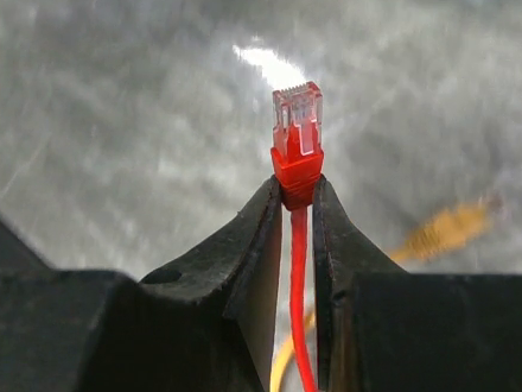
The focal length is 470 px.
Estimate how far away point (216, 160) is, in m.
0.21
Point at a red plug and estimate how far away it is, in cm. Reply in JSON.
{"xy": [298, 106], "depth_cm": 12.1}
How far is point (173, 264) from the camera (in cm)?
8.0
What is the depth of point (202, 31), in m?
0.20
